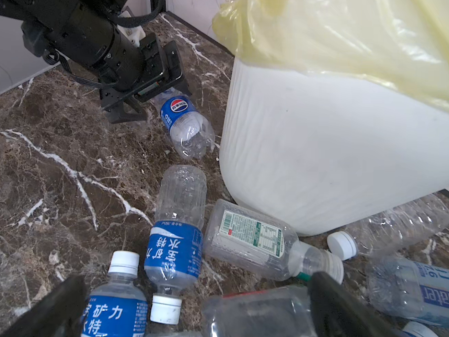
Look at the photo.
<question>How far is the yellow bag seen at x=414, y=20 laterally from where the fingertips are in meters? No need to be exact.</question>
<answer>0.09 metres right</answer>
<question>What's the vertical misalignment between the gripper heading and the yellow bag seen at x=414, y=20, seen in the wrist cam in meters? No need to be exact.</question>
<answer>0.09 metres up</answer>
<question>What lateral correction lines the TCP up with the green-and-white printed label seen at x=260, y=235 in meters? No need to be exact.</question>
<answer>0.07 metres right</answer>
<question>Please tell me the depth of the green-and-white printed label seen at x=260, y=235 as seen from the camera. [meters] No need to be exact.</question>
<answer>0.26 metres</answer>
<question>Tell me how much farther the gripper must advance to line up with the bottle seen at x=173, y=256. [meters] No need to be exact.</question>
<answer>0.11 metres</answer>
<question>Tell me the sideways offset of the bottle seen at x=173, y=256 relative to the end effector. [meters] No need to be exact.</question>
<answer>0.02 metres left</answer>
